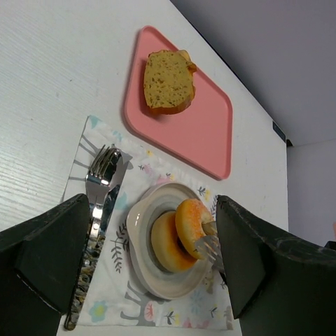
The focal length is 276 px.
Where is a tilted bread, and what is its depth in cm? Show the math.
Location: (192, 222)
Edges: (186, 250), (198, 199)
Size in the image = sqrt((198 - 186)**2 + (250 - 199)**2) = 52 px
Real size ~ 7.6 cm
Distance = focal length * real size / size in the image = 276 * 7.6 / 52 = 40.3 cm
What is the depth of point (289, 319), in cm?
6.9
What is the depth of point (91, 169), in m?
0.368
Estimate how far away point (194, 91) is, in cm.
46.8
